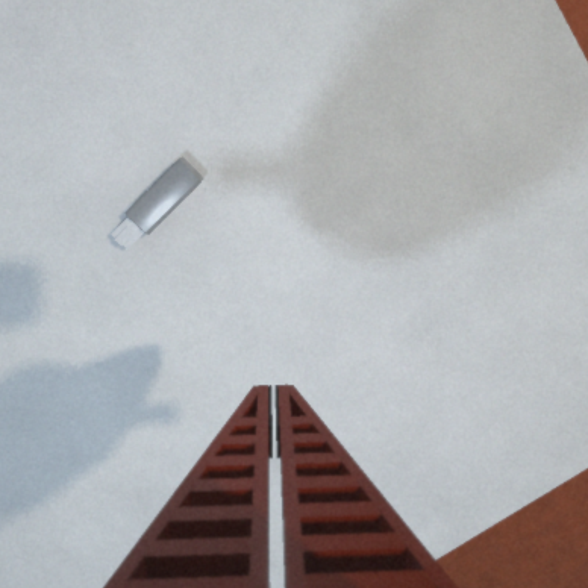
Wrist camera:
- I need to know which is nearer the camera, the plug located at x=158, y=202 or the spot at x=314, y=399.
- the plug located at x=158, y=202
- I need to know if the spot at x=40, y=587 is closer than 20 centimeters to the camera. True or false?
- false
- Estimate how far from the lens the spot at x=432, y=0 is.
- approximately 21.2 centimeters
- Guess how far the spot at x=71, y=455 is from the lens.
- approximately 29.7 centimeters
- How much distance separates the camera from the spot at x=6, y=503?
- approximately 30.9 centimeters
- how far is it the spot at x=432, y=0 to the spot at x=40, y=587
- approximately 47.2 centimeters
